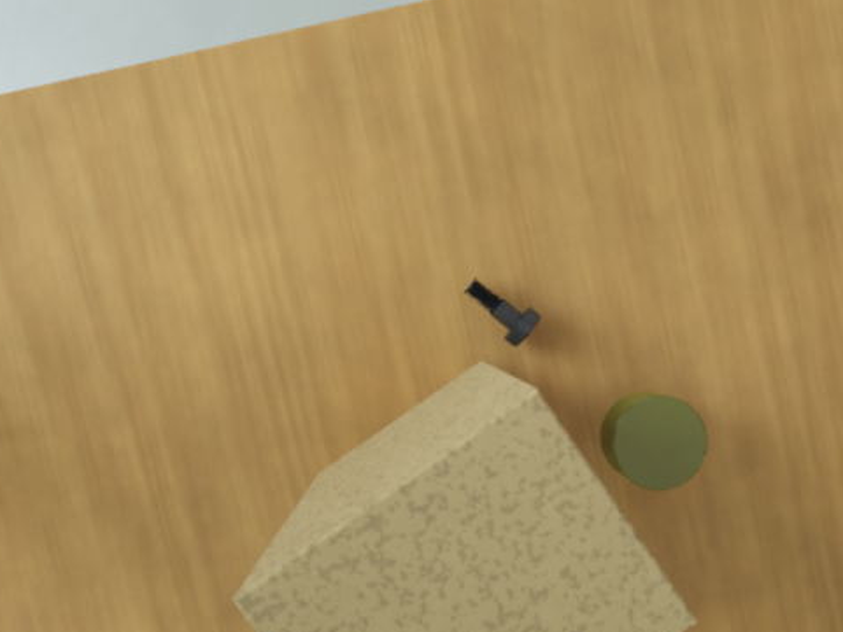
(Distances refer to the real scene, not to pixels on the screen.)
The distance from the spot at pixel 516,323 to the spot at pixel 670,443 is 3.4 inches.
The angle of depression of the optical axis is 89 deg.
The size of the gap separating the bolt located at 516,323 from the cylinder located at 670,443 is 2.1 inches.
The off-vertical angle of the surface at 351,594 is 90 deg.
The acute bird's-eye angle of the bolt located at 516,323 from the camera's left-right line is 39 deg.
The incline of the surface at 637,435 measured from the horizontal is 0 deg.
